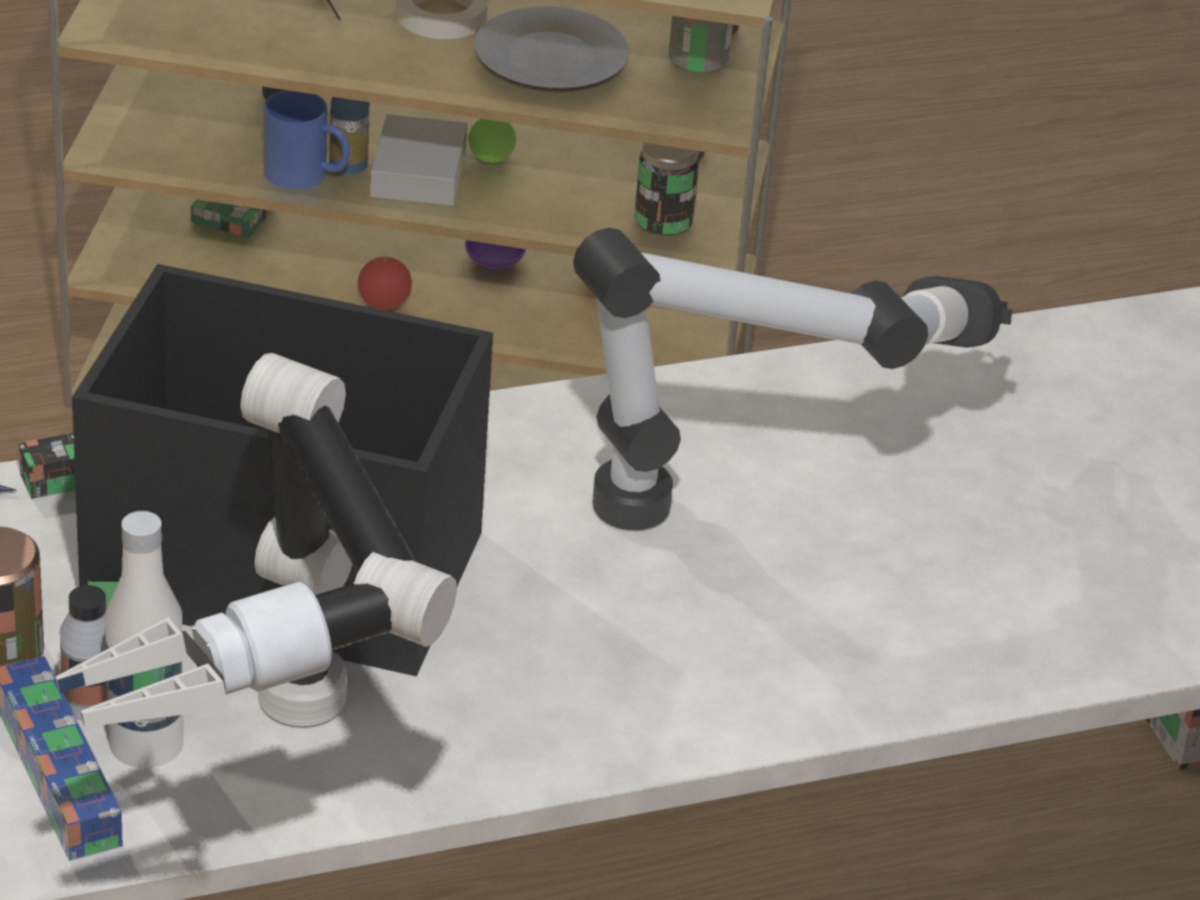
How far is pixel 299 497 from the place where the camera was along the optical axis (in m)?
2.615

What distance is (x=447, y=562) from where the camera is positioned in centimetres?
284.7

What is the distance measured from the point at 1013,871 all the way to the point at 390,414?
1253 mm

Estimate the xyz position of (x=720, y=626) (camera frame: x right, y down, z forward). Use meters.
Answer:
(0.104, 0.152, 2.895)

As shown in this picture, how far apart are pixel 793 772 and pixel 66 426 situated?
1833mm

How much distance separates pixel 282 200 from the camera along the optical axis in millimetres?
4156

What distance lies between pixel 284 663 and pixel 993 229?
2626 mm

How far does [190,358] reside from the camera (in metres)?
2.925

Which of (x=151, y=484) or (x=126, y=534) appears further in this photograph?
(x=151, y=484)

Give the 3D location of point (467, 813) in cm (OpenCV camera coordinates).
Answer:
(-10.6, 29.2, 269.4)

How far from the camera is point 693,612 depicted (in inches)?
114.46

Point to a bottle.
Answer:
[129,617]

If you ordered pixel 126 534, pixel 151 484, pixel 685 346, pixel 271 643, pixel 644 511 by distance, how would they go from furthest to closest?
pixel 685 346 > pixel 644 511 > pixel 151 484 > pixel 126 534 > pixel 271 643

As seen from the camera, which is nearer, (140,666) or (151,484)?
(140,666)

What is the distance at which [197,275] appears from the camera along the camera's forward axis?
2874 millimetres

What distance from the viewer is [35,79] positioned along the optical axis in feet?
16.483

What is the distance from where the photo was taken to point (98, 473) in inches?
109.12

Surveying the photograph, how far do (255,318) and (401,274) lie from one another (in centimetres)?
138.5
